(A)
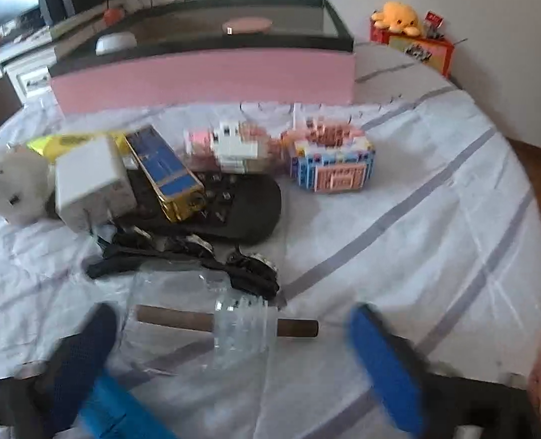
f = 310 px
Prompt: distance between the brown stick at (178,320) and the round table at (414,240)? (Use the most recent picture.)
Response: 11.6 cm.

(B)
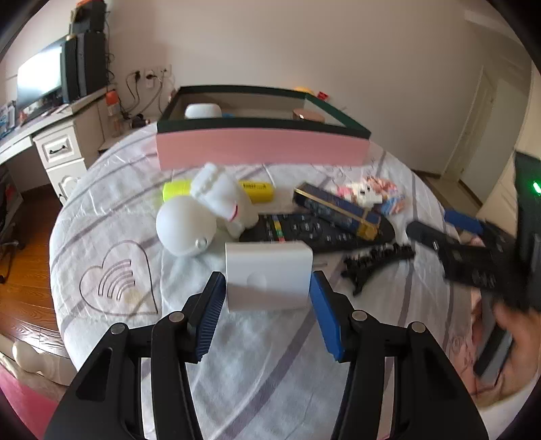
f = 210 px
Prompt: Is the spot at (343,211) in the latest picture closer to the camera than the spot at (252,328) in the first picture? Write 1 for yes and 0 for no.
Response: 0

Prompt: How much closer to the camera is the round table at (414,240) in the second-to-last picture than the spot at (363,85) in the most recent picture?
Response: 108.0 cm.

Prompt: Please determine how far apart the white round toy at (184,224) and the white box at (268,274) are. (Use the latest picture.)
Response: 5.9 cm.

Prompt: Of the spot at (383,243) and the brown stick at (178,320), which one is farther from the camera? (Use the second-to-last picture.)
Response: The spot at (383,243).

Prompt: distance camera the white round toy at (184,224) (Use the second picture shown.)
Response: 12.2 cm.

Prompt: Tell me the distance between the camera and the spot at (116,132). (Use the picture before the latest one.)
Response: 21.8 cm.

